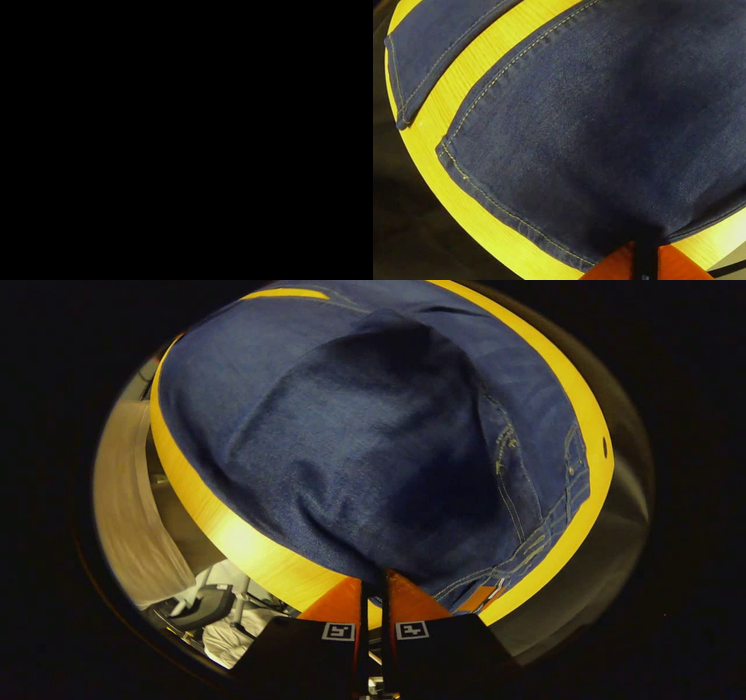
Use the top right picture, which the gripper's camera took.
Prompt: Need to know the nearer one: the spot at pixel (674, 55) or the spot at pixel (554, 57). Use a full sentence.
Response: The spot at pixel (674, 55) and the spot at pixel (554, 57) differ in depth, and the closer of them is the spot at pixel (674, 55).

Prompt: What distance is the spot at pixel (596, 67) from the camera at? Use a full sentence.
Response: The estimated depth of the spot at pixel (596, 67) from the camera is 128mm.

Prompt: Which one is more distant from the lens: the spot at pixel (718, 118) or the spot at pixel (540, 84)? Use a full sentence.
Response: Of the two, the spot at pixel (718, 118) and the spot at pixel (540, 84), the farther is the spot at pixel (540, 84).

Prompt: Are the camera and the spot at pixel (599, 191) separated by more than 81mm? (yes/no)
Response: yes

